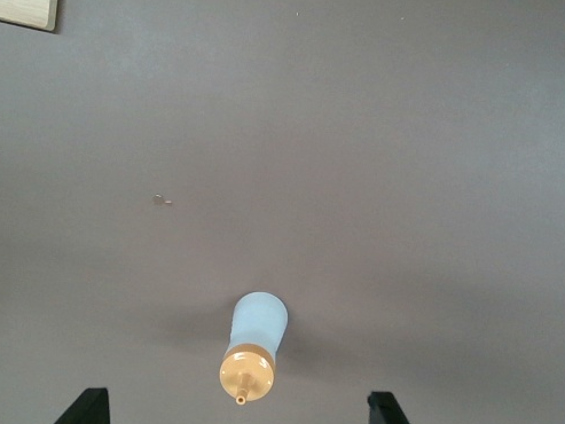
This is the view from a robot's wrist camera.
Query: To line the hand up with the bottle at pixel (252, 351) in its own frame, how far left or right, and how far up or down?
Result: Left 0.6 cm, down 7.9 cm.
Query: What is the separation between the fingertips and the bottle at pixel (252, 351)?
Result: 27.2 cm.
